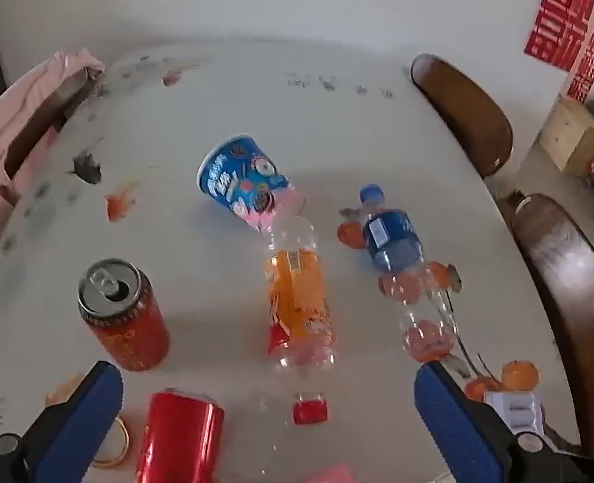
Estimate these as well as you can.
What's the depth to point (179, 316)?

0.291 m

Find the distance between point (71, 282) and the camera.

0.296 m

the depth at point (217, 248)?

0.337 m

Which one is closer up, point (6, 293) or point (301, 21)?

point (6, 293)

